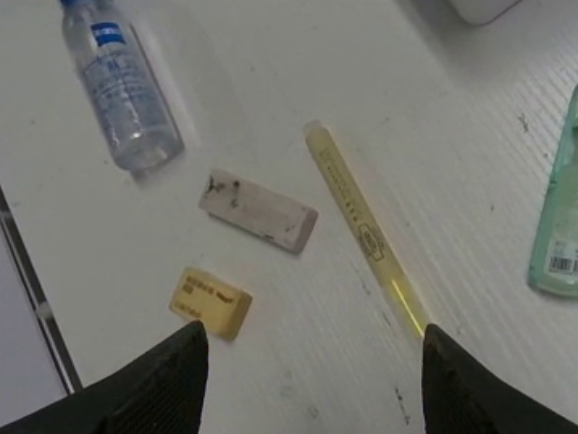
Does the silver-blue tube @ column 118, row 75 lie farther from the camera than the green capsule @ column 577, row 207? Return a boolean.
true

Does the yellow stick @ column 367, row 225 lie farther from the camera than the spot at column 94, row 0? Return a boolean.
false

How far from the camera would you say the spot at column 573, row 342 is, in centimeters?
about 23.1 cm

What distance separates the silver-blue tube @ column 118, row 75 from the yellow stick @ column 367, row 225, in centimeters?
about 14.2 cm

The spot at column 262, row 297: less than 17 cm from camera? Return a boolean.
false

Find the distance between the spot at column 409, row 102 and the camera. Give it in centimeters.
about 27.7 cm

